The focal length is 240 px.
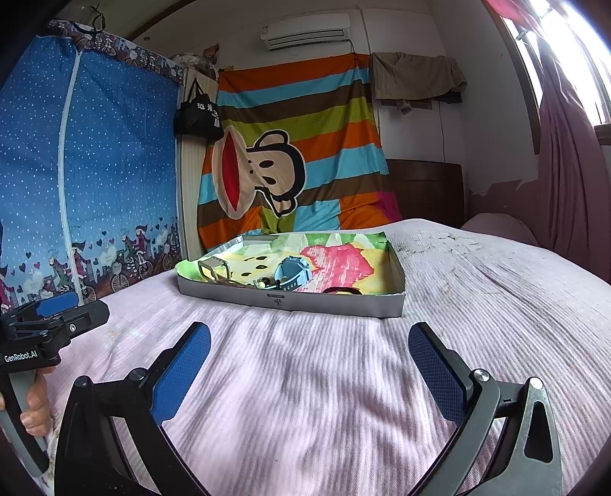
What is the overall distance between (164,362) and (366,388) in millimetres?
157

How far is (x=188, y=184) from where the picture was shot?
1326 mm

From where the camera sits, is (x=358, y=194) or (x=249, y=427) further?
(x=358, y=194)

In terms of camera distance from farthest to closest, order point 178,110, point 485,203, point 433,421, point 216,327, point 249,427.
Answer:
point 485,203 → point 178,110 → point 216,327 → point 249,427 → point 433,421

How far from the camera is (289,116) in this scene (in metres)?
1.54

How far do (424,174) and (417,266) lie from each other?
147.2 cm

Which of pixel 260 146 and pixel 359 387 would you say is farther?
pixel 260 146

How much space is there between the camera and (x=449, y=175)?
4.813 feet

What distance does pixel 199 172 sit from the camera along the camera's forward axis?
1.41m

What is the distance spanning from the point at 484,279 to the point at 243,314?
342 millimetres

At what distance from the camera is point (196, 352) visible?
0.304 feet

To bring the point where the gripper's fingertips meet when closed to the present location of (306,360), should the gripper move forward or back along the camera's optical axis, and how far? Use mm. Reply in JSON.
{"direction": "forward", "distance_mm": 80}

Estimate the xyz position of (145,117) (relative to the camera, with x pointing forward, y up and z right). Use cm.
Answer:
(81.6, 70.6, -81.5)

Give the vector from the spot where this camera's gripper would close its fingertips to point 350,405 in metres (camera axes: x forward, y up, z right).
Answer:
(0.027, -0.080, 0.033)

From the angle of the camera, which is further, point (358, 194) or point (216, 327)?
point (358, 194)

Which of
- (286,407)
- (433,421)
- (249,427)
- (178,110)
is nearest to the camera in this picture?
(433,421)

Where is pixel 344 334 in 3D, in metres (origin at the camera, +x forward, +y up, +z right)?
(0.240, -0.083, 0.040)

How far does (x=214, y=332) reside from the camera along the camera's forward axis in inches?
9.86

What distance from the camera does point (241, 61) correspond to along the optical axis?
153.3 centimetres

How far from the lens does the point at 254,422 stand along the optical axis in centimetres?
14.7

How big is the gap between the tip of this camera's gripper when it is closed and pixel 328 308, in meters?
0.16

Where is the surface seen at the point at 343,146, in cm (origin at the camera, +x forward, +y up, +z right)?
(147.3, 76.3, 25.3)

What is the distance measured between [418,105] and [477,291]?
5.966 ft

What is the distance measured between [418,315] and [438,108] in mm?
1940

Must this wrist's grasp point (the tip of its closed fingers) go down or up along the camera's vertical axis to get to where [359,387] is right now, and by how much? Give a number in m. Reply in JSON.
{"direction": "down", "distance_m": 0.072}

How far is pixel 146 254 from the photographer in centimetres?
92.9

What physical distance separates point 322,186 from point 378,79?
1.01 meters
